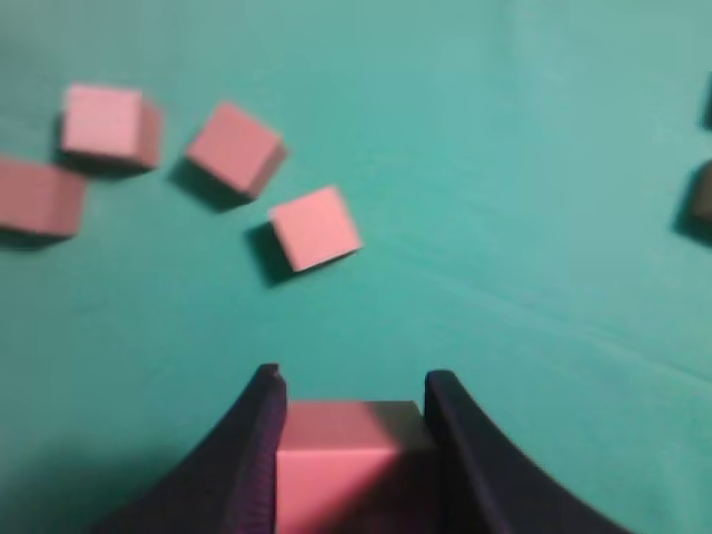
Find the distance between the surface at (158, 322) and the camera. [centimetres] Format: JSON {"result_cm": 26.3}
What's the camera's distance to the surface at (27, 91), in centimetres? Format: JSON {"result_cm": 26.8}
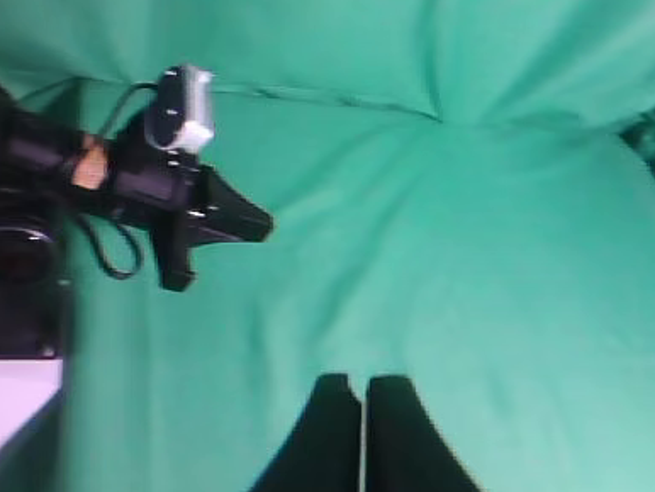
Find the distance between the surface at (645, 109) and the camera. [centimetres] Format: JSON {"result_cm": 109.1}
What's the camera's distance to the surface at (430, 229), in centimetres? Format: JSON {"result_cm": 92.6}
